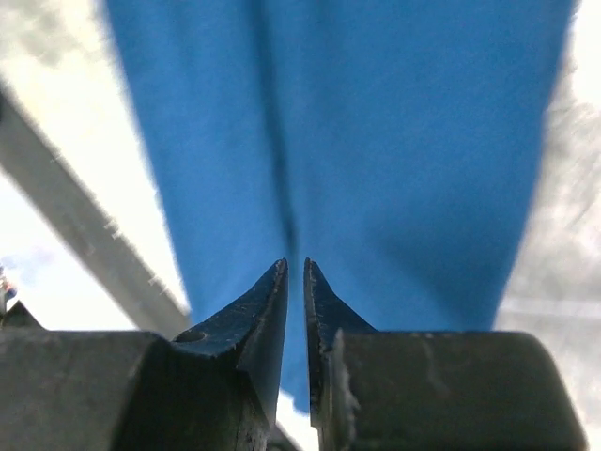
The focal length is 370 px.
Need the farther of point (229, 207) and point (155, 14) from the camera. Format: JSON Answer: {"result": "point (229, 207)"}
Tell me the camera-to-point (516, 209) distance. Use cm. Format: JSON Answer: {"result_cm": 13.9}
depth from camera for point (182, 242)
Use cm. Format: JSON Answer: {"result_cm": 28.2}
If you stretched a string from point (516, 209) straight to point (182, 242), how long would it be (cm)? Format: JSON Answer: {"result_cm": 22.7}
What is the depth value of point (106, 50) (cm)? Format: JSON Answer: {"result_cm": 22.5}
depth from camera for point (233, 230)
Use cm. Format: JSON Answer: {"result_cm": 23.9}
